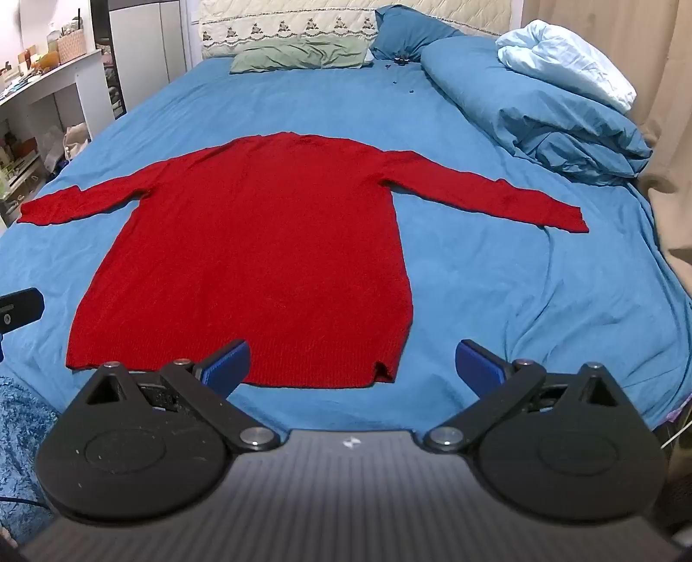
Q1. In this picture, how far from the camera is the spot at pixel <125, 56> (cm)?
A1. about 97.5 cm

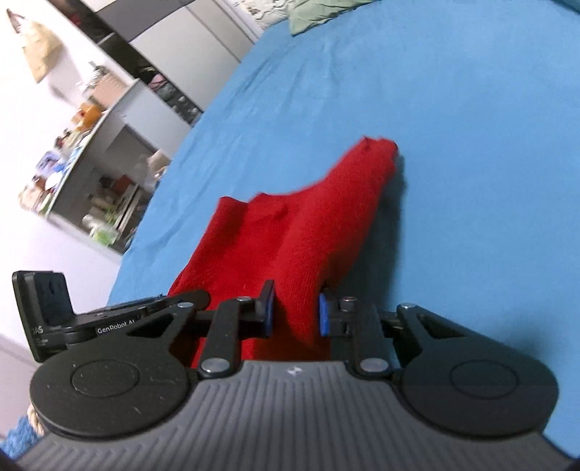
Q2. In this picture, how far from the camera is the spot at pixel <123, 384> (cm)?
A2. about 4.5 cm

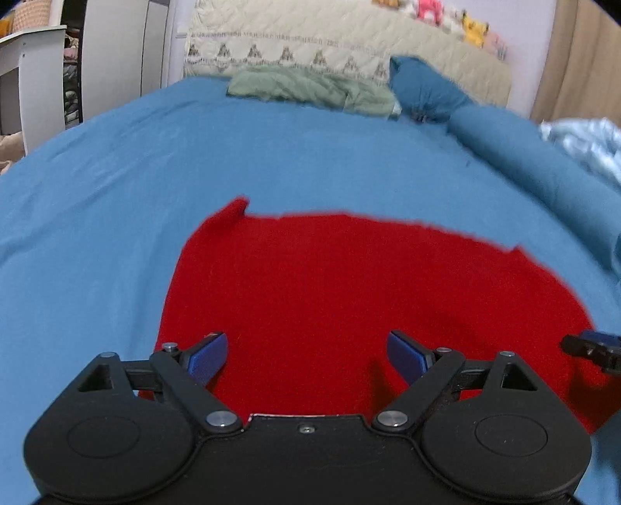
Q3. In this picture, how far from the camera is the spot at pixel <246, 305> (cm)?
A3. about 18.7 cm

